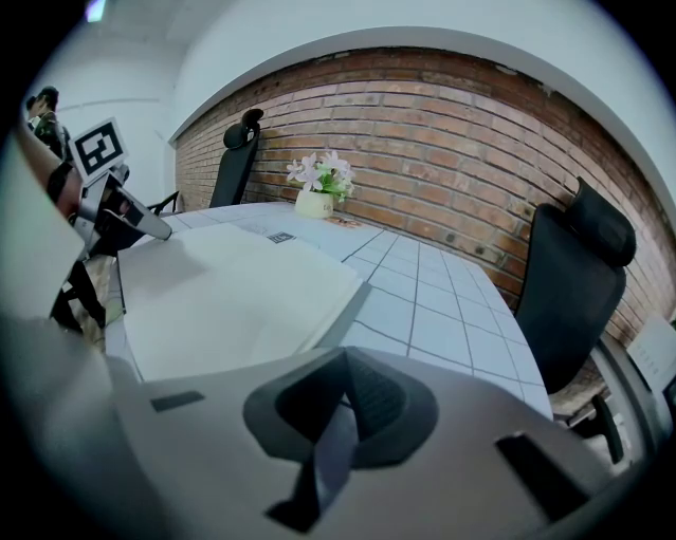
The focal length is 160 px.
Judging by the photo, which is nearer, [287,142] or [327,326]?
[327,326]

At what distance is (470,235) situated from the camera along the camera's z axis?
1.371 feet

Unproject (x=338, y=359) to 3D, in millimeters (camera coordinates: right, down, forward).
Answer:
(0, 56, 92)

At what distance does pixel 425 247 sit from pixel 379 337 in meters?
0.379

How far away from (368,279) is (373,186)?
0.442 m

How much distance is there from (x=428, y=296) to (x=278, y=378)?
0.205 meters

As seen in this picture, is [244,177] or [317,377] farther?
[244,177]

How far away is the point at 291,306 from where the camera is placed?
148mm

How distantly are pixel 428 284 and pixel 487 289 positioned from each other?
16.6 centimetres

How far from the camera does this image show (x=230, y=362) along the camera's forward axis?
0.348ft

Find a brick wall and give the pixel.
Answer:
[444,116]

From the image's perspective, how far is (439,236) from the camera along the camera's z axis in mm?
470

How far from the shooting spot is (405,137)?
405 millimetres

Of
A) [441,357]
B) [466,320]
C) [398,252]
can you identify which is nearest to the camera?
[441,357]

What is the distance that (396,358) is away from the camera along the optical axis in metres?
0.084

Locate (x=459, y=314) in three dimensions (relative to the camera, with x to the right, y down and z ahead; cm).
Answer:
(15.8, 5.8, 17.3)

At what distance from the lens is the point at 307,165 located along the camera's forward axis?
0.385 m

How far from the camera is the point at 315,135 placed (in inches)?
21.19
